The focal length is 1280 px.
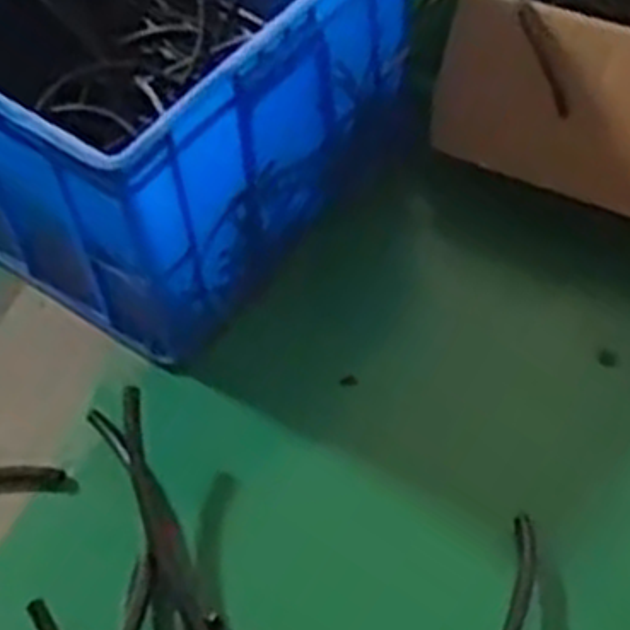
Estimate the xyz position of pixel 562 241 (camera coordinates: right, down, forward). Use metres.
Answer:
(0.255, -0.075, 1.324)

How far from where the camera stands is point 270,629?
41.50 inches

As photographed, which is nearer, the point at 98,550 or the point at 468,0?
the point at 98,550

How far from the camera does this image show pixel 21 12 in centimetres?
138.3

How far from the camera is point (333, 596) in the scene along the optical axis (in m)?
1.098

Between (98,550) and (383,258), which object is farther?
(383,258)

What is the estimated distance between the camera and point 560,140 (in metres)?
1.189

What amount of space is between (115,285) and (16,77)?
1.082 ft

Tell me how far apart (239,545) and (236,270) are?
290 millimetres

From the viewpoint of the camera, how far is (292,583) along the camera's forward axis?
1.094 m

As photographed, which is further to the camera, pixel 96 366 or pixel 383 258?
pixel 383 258

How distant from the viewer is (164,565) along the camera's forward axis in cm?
106.2

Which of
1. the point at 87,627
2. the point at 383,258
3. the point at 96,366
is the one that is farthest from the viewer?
the point at 383,258

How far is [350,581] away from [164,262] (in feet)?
1.048

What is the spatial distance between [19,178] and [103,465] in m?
0.261

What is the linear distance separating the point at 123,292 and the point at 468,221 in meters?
0.370

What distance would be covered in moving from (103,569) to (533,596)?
35.5 cm

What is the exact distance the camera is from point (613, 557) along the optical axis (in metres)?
1.004

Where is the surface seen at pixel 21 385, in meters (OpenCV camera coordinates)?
(-0.271, 0.066, 1.197)

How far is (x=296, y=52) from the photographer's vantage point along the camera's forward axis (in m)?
1.116

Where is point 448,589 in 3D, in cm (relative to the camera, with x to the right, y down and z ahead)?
(11.9, 24.5, 112.8)

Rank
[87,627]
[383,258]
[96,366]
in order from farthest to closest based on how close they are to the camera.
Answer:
[383,258]
[96,366]
[87,627]

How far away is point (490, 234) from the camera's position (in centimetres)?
133.6
